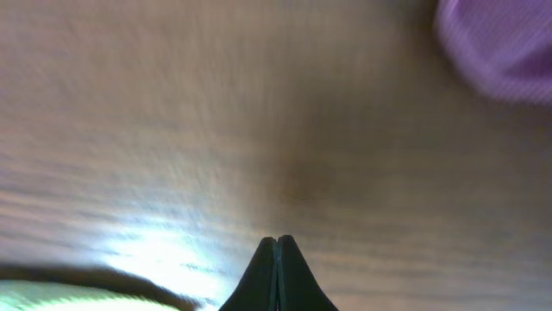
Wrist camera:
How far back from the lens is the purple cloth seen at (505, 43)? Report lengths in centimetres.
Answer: 11.9 cm.
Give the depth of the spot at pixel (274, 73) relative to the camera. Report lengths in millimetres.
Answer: 132 mm.
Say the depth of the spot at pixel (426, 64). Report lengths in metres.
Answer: 0.133 m.
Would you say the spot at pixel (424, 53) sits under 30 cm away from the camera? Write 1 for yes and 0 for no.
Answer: 1
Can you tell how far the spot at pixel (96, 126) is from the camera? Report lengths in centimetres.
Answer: 13.1 cm.
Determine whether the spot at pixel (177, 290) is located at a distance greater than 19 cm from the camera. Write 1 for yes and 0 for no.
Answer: 0
